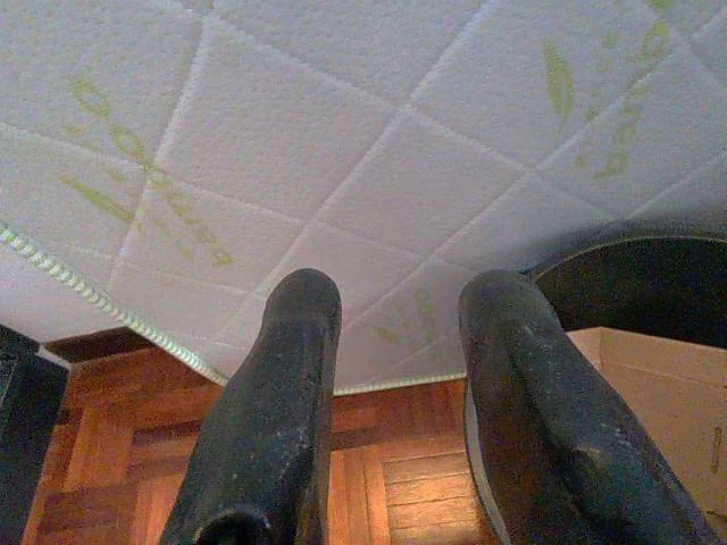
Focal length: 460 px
What distance separates the surface at (411,378) from the camera, in cm? Number only.
Answer:
60.9
Tell me how far into the scene the surface at (175,73) sits, measured from the camera. [cm] Number only.
Answer:
22.5
Please report the distance between the lens and the surface at (441,295). [cm] Number only.
Answer:
42.2
How far from the camera would you say the surface at (422,229) is, in cm? Number only.
Answer:
34.2
Of the surface at (540,391) and the surface at (88,199), which sits deeper in the scene?
Answer:
surface at (88,199)
Check: the surface at (168,147) nearer than 10 centimetres to camera?
Answer:
no
how far between the surface at (441,295) and the surface at (168,147)
[cm] Number only.
Answer:
26.0
